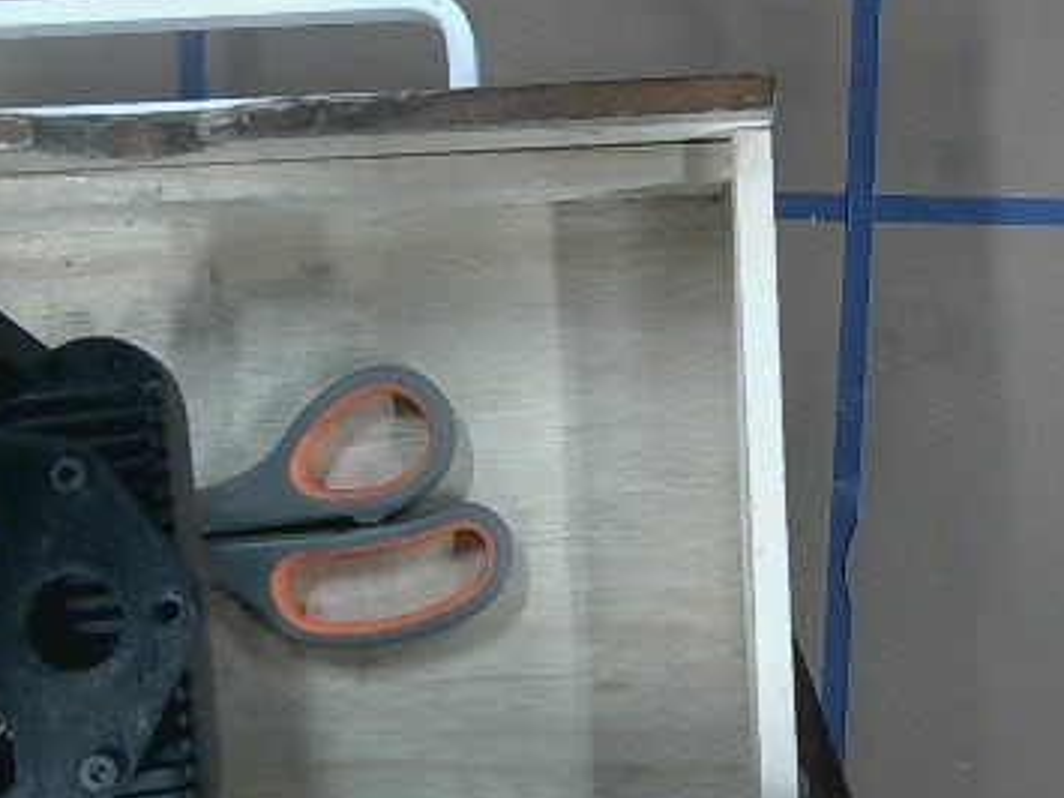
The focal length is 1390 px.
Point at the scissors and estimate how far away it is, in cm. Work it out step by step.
Position in the image: (319, 538)
Opposite edges: (297, 418), (397, 640)
Size in the image = √((397 − 297)² + (640 − 418)²) = 243 px
Physical size ≈ 6.9 cm
Depth = focal length × physical size / size in the image = 1390 × 6.9 / 243 = 39.5 cm
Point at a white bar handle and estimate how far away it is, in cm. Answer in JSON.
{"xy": [379, 1], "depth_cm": 37.5}
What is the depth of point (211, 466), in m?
0.404
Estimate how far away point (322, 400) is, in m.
0.394
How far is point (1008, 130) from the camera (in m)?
0.505
